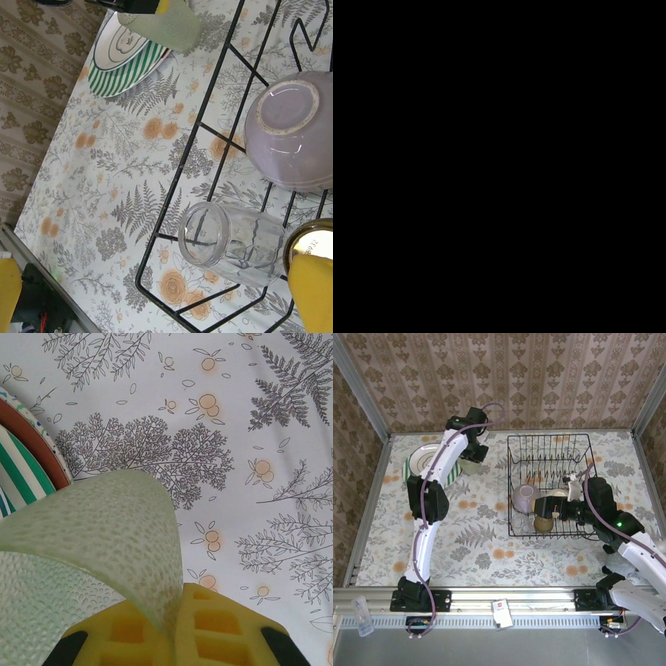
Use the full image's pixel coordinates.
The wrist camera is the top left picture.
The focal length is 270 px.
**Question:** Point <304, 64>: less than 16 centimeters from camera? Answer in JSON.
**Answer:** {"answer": false}

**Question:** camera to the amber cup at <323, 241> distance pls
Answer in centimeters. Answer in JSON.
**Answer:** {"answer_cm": 17.5}

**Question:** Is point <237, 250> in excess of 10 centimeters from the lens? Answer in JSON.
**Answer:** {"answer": true}

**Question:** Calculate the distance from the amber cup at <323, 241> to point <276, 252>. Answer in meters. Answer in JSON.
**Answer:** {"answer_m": 0.081}

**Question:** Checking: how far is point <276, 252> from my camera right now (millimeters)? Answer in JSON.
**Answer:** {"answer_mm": 250}

